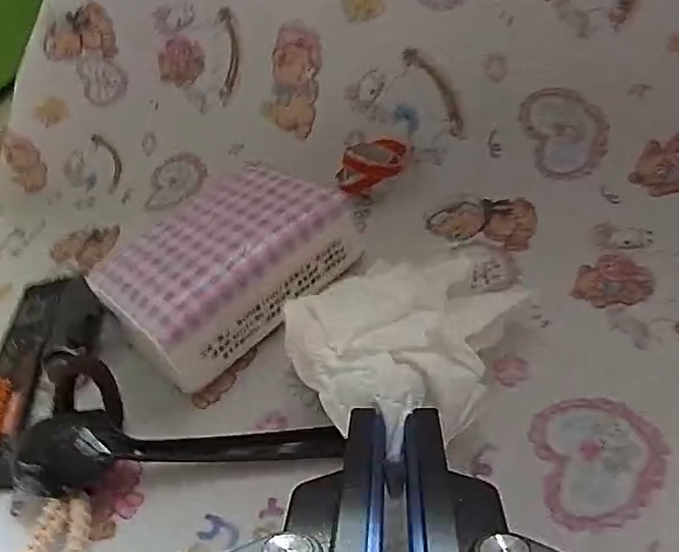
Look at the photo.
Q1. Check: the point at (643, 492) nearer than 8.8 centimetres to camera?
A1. No.

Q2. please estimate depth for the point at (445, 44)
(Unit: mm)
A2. 219 millimetres.

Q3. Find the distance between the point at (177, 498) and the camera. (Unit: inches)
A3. 5.9 inches.

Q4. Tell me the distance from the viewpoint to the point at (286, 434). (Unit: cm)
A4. 15.2 centimetres.

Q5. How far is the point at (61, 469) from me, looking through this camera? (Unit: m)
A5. 0.148 metres.

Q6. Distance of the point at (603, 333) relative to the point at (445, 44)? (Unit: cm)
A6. 12.3 centimetres.

